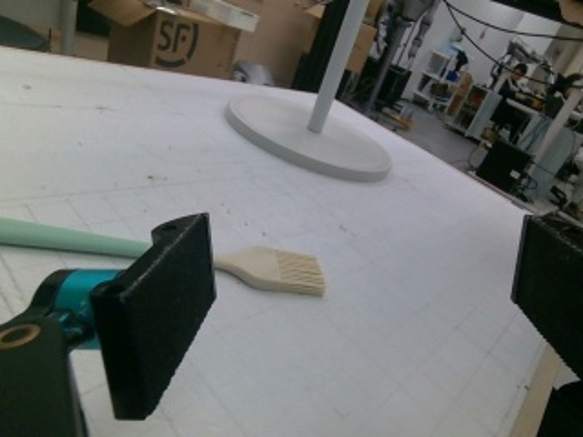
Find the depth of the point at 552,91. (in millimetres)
~3194 mm.
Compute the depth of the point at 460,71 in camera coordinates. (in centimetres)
~433.3 cm.
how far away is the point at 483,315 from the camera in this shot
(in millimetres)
~272 mm.
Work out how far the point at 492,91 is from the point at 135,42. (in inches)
~145.3 in.
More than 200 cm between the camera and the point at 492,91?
Yes.
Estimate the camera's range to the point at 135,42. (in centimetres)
~171.1 cm.
